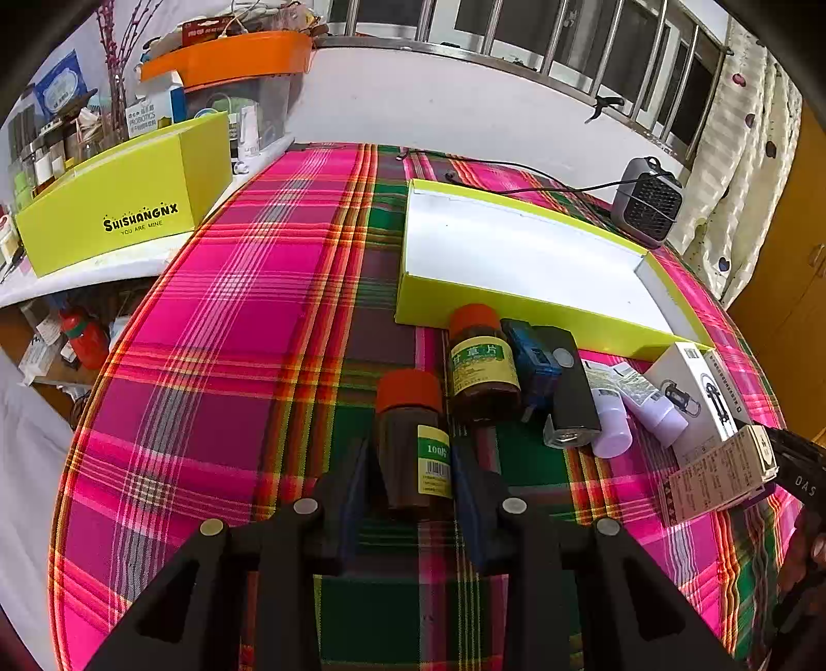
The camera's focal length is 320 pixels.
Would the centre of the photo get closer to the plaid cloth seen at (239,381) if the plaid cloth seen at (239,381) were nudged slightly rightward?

yes

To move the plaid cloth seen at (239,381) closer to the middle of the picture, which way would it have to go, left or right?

right

